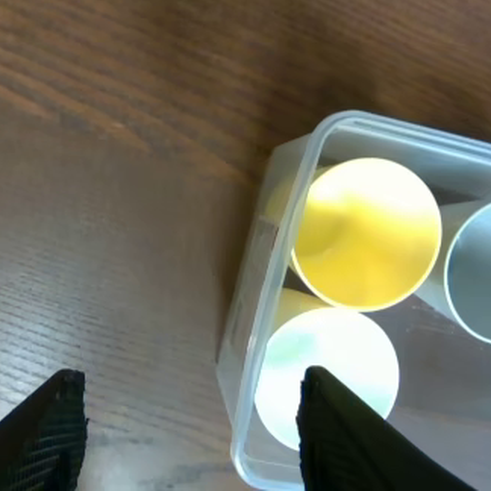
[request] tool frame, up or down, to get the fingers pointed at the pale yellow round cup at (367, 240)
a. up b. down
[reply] b. down
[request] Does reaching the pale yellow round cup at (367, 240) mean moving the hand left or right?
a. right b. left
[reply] a. right
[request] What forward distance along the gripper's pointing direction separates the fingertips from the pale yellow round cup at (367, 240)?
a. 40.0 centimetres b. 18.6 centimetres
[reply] b. 18.6 centimetres
